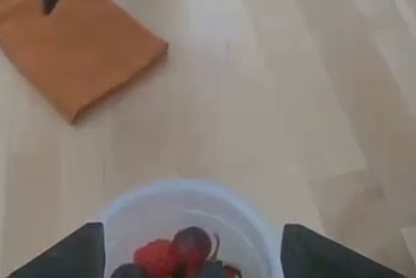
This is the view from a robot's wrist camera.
In the pointing direction, the distance still to close between the jaws and the tupperware at pixel 185,210 is five inches.
Along where the gripper points, the separation between its tips and the brown board at pixel 62,42 is thirteen inches.
With respect to the fingers, the brown board at pixel 62,42 is located on the left.
